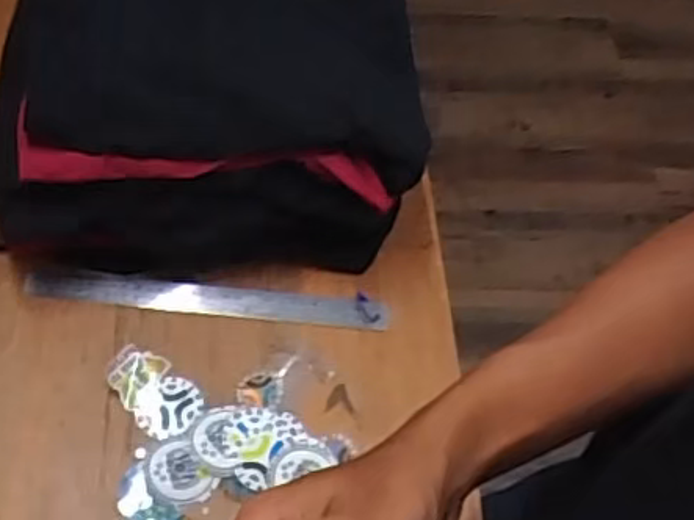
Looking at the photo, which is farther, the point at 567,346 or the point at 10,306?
the point at 10,306

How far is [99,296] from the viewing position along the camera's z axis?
80.5cm

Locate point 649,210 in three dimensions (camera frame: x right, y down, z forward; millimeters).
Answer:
(627, -103, 1932)

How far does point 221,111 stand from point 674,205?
144.2 cm

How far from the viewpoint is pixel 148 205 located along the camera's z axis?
74.3cm

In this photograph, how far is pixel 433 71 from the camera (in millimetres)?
2080

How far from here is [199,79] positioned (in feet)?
2.484

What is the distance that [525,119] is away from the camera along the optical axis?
2.061 metres

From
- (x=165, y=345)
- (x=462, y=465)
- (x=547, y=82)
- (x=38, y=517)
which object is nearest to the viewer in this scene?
(x=462, y=465)

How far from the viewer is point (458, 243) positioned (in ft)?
5.972

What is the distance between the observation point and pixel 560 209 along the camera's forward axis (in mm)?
1920

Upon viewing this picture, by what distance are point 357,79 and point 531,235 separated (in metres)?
1.087

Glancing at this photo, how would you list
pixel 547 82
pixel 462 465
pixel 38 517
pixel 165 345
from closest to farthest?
pixel 462 465, pixel 38 517, pixel 165 345, pixel 547 82

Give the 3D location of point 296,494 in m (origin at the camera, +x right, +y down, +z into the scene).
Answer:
(-0.021, 0.098, 0.381)

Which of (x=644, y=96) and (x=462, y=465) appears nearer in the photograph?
(x=462, y=465)

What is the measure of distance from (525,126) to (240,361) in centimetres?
140.5

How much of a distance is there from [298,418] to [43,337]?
23.2cm

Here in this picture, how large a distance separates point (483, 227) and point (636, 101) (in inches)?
22.23

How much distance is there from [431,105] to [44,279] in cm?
134.0

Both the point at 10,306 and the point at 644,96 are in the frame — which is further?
the point at 644,96

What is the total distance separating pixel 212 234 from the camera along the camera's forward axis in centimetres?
76.6

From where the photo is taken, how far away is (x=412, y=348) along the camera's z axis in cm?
82.1

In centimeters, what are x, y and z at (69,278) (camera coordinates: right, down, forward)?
(-25.0, 1.6, 81.3)
